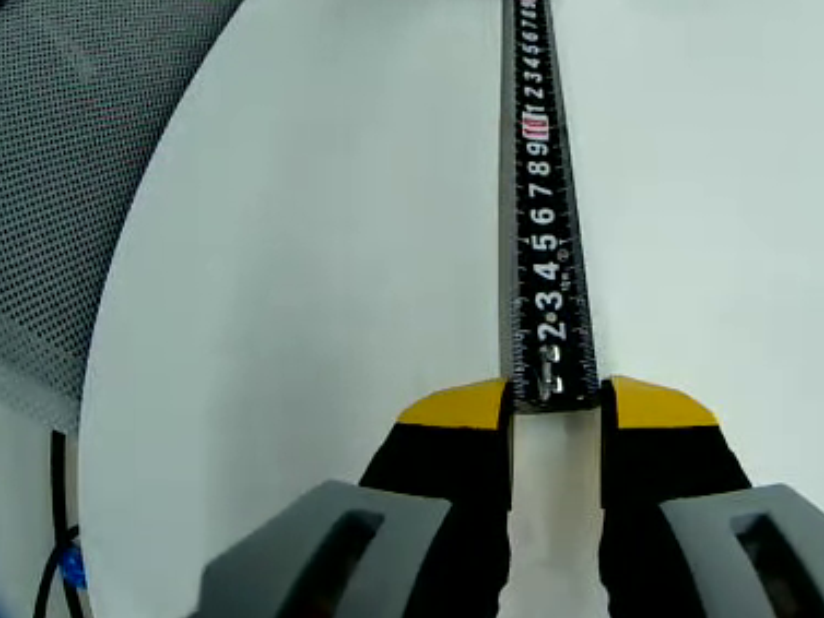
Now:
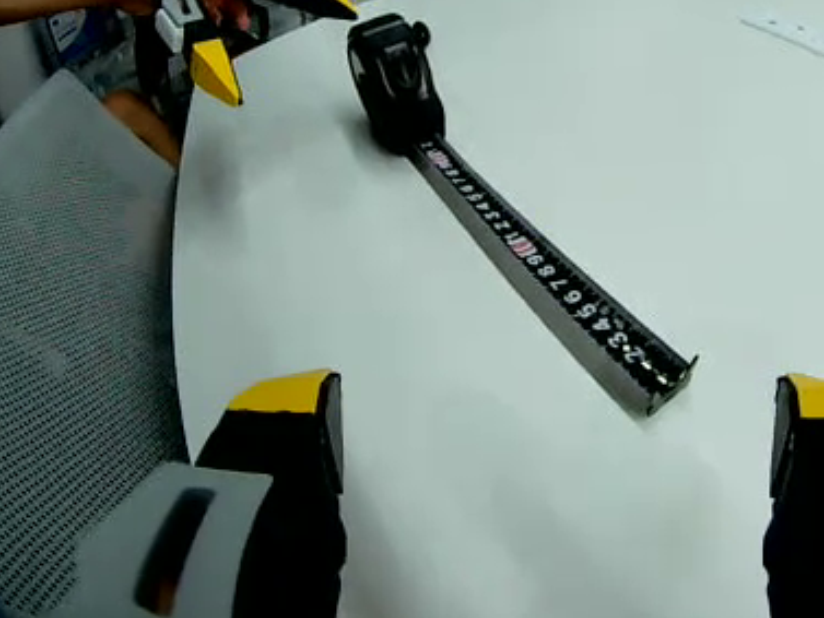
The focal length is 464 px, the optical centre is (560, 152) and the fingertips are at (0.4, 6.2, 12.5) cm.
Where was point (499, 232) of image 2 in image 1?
[524, 98]
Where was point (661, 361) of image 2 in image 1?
[574, 363]
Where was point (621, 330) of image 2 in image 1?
[562, 292]
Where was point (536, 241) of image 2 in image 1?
[556, 128]
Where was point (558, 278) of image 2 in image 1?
[544, 184]
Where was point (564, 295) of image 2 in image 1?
[534, 210]
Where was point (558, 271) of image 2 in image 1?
[551, 176]
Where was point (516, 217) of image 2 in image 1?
[556, 91]
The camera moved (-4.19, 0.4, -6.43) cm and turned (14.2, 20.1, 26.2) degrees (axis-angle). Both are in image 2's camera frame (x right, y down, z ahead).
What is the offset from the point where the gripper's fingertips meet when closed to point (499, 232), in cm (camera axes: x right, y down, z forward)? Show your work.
In image 1: (524, 98)
Lens distortion: small
With the camera's turn undone = (524, 98) rotated by (-14.2, -20.1, -26.2) degrees = (357, 275)
Parallax in x = 357 − 499 = -142 px
Pixels from centre = 357 − 560 = -203 px
Depth = (focal length × move right − pixels from centre × move ahead) ÷ parallax = (464 × (-4.19) − (-203) × (-6.43)) ÷ (-142) = (-1944.16 − 1305.29) ÷ (-142) = -3249.45 ÷ (-142) = 22.9 cm
Right of the camera = (x − centre x) × depth ÷ focal length = (499 − 560) × 22.9 ÷ 464 = -3.0 cm
Down from the camera = (y − centre y) × depth ÷ focal length = (232 − 152) × 22.9 ÷ 464 = 3.9 cm
Offset = (right, down, depth) − fingertips = (-3.0, 3.9, 22.9) − (0.4, 6.2, 12.5) = (-3.4, -2.3, 10.4) cm
Is that point where the fingertips would close? no
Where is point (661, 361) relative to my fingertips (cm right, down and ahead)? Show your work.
In image 1: (574, 363)
Lens distortion: large, but it mostly cancels out here
With the camera's turn undone = (574, 363) rotated by (-14.2, -20.1, -26.2) degrees = (541, 529)
Parallax in y = 529 − 361 = 168 px
Pixels from centre = 529 − 152 = 377 px
Depth = (focal length × move down − pixels from centre × move ahead) ÷ parallax = (464 × 0.4 − 377 × (-6.43)) ÷ 168 = (185.6 − (-2424.11)) ÷ 168 = 2609.71 ÷ 168 = 15.5 cm
Right of the camera ≈ 3.7 cm
Down from the camera ≈ 7.6 cm
Offset = (right, down, depth) − fingertips = (3.7, 7.6, 15.5) − (0.4, 6.2, 12.5) = (3.3, 1.4, 3.0) cm
Is that point where the fingertips would close? no
